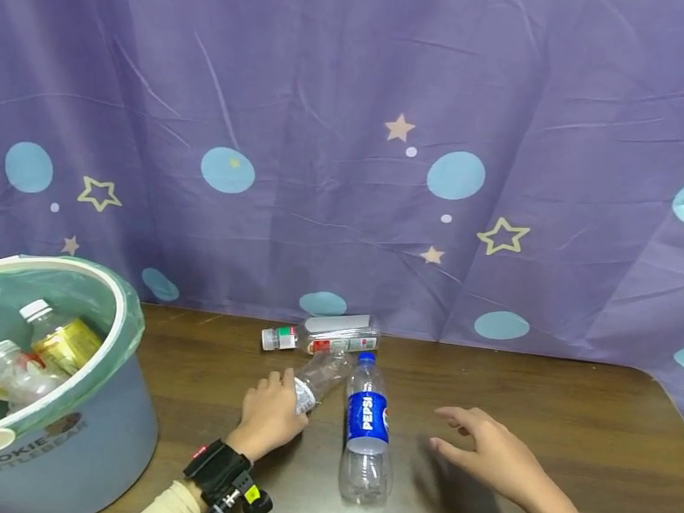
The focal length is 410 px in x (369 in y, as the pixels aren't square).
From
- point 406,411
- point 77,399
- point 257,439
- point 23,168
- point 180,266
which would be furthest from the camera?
point 180,266

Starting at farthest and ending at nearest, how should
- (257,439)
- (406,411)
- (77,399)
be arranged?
(406,411) > (257,439) > (77,399)

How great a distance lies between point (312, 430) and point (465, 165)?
0.468m

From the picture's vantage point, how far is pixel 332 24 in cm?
43.4

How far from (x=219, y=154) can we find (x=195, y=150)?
0.031 meters

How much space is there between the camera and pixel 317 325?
0.750m

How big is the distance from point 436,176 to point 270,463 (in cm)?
49.6

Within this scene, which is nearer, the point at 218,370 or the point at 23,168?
the point at 23,168

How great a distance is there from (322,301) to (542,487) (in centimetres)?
42.6

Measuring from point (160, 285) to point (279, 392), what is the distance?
0.353 metres

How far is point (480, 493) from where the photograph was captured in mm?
548

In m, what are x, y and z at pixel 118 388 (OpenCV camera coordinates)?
(-0.239, 0.157, 0.411)

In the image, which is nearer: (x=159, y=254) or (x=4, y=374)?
(x=4, y=374)

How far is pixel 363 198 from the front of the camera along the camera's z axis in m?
0.583

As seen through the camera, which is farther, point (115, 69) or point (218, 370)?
point (218, 370)

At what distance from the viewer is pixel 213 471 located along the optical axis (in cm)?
40.4

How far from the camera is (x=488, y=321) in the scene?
27.78 inches

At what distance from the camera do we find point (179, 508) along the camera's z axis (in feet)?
1.234

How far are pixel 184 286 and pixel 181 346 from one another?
125 millimetres

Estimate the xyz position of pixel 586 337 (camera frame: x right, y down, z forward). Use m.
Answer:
(0.407, 0.152, 0.719)

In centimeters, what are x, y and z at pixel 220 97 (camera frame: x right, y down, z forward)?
(-14.3, -20.7, 48.2)

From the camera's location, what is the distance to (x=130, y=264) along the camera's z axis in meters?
0.723

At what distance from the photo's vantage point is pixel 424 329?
0.766 metres
